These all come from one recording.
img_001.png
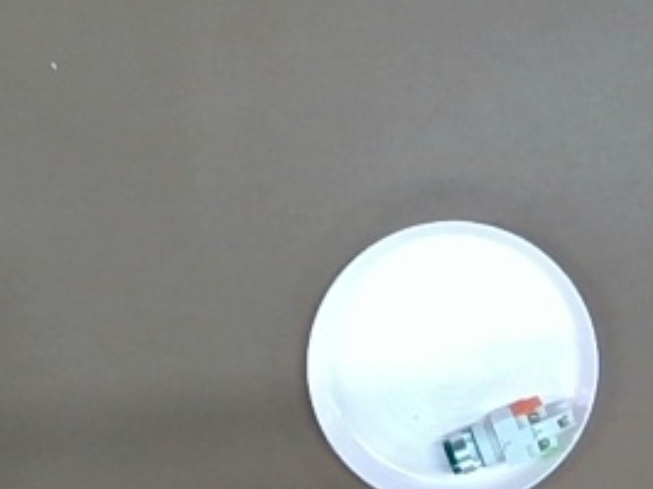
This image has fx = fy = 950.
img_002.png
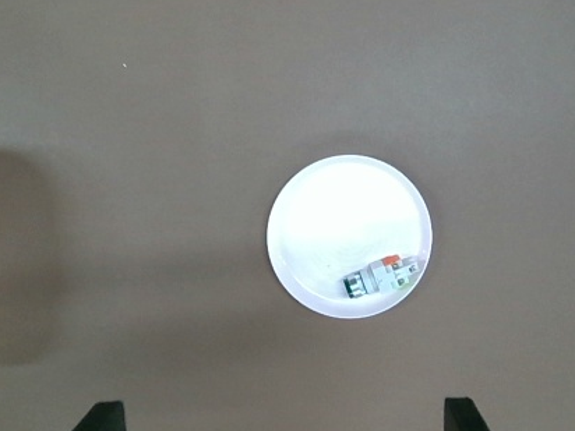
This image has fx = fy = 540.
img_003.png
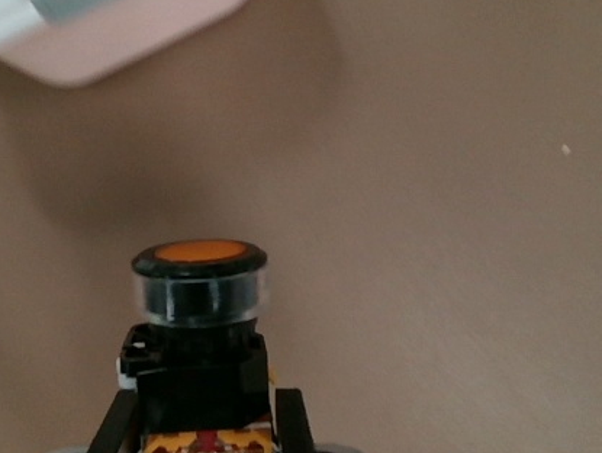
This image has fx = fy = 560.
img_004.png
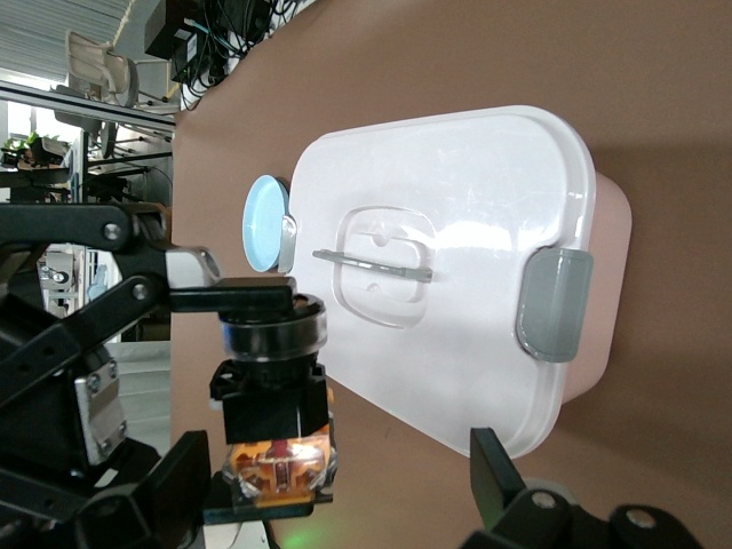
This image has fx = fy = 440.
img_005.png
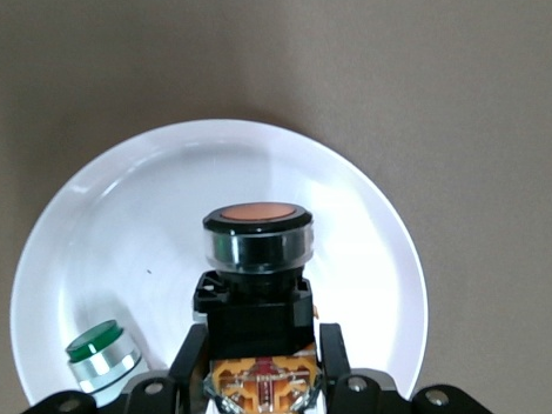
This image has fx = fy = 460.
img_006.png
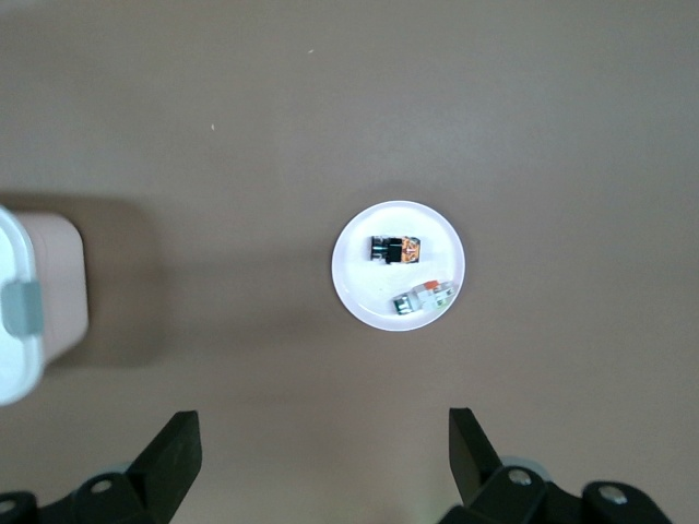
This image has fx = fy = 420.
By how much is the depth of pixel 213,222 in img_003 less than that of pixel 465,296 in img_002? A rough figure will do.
218 mm
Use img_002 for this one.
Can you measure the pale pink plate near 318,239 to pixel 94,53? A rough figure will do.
333 mm
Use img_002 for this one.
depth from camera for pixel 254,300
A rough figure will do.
638 mm
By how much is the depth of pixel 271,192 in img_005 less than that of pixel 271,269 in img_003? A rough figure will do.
182 mm
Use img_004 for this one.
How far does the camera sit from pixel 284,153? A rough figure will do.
828 mm
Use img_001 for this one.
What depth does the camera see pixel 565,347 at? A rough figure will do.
600 mm
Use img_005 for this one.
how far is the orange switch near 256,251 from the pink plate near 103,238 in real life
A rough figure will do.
107 mm
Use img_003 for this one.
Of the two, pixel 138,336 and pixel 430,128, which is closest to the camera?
pixel 138,336
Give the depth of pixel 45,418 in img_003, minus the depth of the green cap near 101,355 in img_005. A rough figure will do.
191 mm
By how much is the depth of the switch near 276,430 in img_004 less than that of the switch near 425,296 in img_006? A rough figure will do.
448 mm
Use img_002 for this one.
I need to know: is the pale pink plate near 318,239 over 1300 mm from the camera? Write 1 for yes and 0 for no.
0
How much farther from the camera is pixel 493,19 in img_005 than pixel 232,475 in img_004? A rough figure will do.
68 mm
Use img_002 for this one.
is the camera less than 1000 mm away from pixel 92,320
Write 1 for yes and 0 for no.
1
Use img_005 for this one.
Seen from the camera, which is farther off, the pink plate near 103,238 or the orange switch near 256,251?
the pink plate
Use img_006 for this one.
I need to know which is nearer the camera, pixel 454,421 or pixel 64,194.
pixel 454,421
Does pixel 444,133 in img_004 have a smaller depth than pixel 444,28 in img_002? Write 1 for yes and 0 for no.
1
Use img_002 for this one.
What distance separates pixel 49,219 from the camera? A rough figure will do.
650 mm
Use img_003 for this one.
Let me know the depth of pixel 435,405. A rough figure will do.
383 mm
